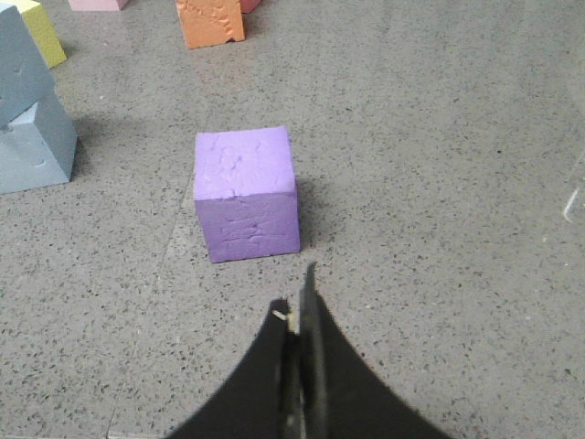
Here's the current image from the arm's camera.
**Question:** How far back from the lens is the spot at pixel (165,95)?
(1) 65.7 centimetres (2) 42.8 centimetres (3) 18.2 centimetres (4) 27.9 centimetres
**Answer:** 2

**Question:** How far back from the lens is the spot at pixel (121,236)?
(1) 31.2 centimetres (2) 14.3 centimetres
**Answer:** 1

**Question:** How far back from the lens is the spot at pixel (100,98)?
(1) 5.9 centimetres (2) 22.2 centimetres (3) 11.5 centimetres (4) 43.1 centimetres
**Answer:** 4

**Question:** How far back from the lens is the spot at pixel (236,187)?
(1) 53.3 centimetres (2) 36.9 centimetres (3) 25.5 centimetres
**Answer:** 3

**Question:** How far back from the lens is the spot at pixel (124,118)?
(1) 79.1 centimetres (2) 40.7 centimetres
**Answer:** 2

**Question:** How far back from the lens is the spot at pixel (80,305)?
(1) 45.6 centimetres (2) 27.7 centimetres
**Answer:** 2

